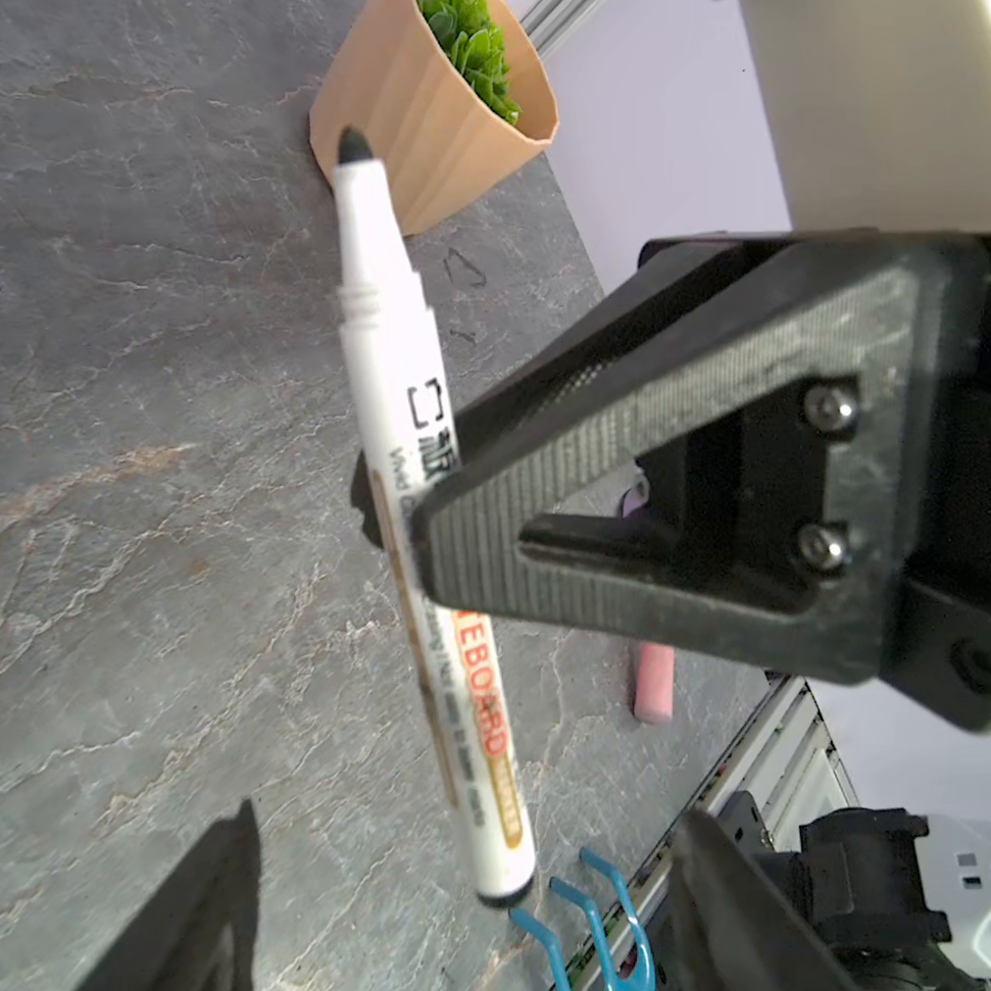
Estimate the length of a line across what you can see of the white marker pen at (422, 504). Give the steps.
Actual span ≈ 12.9 cm
Opposite edges: (349, 129), (501, 907)
Span in the image = √((501 − 349)² + (907 − 129)²) = 793 px
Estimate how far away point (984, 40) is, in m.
0.096
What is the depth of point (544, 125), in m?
0.459
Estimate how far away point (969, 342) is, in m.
0.100
